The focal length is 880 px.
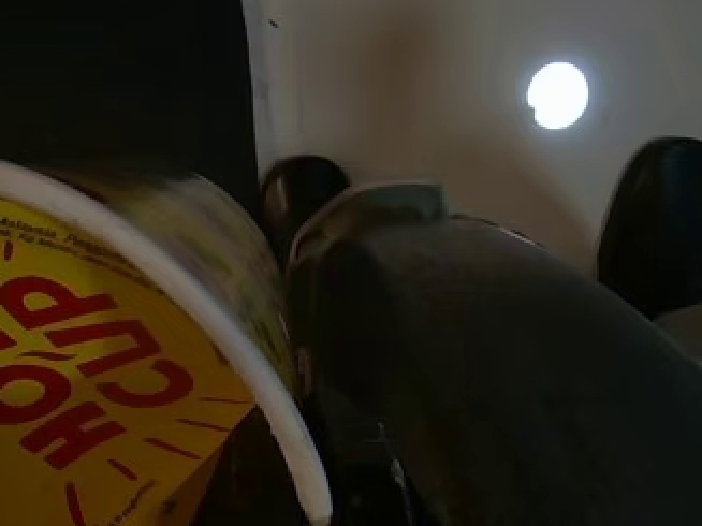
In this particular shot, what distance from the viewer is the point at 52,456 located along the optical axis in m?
0.123

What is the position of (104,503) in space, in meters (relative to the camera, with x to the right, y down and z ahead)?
(-0.037, 0.036, 0.127)

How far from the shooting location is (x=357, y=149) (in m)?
0.614

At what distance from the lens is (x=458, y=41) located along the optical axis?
0.608m

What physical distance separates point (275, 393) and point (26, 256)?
36mm

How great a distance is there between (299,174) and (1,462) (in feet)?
1.608

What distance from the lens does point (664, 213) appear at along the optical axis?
0.647 metres

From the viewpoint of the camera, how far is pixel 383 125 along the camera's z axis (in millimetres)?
612

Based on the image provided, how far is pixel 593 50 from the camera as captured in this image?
62.2 cm

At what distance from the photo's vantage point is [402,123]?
61.4 cm

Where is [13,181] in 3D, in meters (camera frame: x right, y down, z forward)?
(-0.026, -0.006, 0.065)

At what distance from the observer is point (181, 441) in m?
0.126

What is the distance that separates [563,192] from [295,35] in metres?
0.220

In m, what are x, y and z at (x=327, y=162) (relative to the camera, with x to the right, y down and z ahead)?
(-0.019, -0.069, 0.609)

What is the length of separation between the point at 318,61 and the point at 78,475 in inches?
19.66

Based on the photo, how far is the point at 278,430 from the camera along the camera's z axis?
7.5 centimetres

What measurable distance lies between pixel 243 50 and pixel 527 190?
0.726ft
